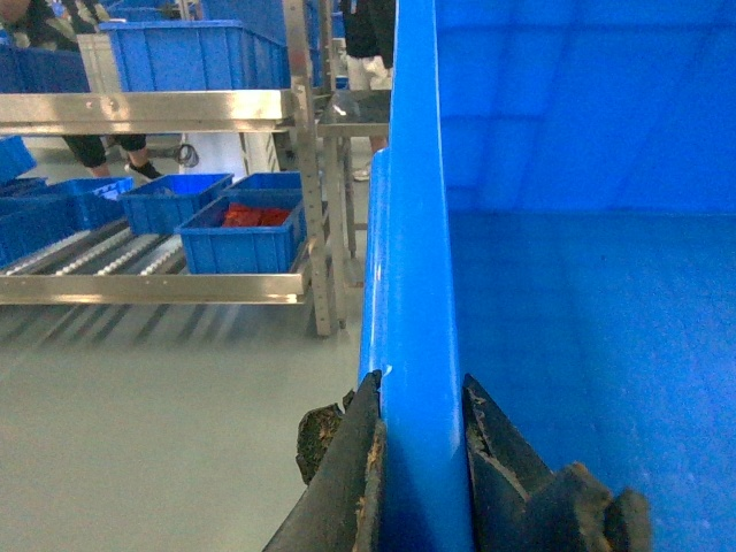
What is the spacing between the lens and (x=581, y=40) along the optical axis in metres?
0.216

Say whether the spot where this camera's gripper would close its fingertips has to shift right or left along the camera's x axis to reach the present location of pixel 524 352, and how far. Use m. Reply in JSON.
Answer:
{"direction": "right", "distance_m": 0.074}

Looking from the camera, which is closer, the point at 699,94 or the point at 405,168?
the point at 405,168

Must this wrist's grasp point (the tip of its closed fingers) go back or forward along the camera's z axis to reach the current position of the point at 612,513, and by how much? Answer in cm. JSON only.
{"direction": "back", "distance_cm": 5.0}

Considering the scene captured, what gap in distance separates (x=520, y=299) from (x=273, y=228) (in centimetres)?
121.3

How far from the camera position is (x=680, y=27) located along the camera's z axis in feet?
0.692

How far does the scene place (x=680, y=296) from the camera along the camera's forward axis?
281 millimetres

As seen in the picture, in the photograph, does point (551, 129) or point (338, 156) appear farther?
point (338, 156)

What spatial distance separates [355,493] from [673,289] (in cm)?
28.5

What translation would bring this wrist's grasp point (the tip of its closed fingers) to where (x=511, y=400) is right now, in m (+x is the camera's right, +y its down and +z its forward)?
(0.062, 0.038, 0.148)

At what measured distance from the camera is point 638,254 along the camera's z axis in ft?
0.976

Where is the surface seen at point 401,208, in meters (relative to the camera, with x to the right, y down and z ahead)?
(0.006, -0.020, 0.117)

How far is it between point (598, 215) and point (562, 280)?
61mm

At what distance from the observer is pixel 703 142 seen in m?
0.264

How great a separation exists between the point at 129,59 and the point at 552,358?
4.245ft

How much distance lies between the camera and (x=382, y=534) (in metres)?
0.073

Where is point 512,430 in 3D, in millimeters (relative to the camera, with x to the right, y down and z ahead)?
(22, 24, 77)

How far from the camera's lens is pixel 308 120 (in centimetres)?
130.7

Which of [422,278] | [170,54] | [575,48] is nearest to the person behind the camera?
[422,278]

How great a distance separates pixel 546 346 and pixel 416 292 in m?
0.187

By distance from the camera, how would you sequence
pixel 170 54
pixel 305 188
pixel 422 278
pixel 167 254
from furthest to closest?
pixel 167 254 > pixel 305 188 > pixel 170 54 > pixel 422 278

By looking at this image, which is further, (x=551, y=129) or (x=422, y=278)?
(x=551, y=129)

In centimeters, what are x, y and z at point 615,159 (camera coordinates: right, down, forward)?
(14.3, -7.8, 27.9)

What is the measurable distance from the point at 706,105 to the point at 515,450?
259 mm

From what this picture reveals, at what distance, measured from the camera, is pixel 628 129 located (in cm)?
25.8

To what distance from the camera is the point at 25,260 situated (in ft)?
5.615

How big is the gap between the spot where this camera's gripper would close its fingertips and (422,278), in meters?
0.025
